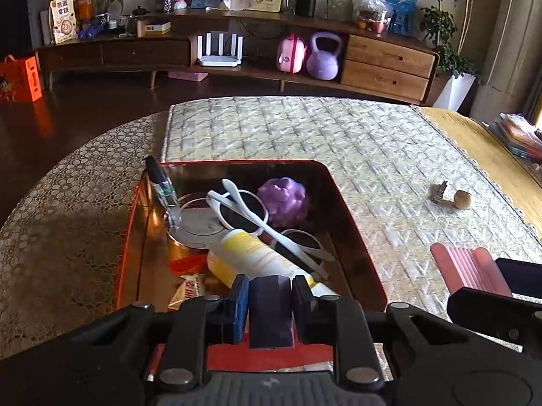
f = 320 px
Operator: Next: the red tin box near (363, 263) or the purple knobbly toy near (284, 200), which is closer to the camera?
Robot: red tin box
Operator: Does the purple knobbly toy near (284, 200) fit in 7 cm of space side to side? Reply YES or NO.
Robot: YES
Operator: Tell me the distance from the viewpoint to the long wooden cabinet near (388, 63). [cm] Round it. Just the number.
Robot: 151
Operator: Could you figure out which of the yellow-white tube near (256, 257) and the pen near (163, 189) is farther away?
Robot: pen
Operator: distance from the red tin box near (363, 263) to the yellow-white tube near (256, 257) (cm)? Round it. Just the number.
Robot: 8
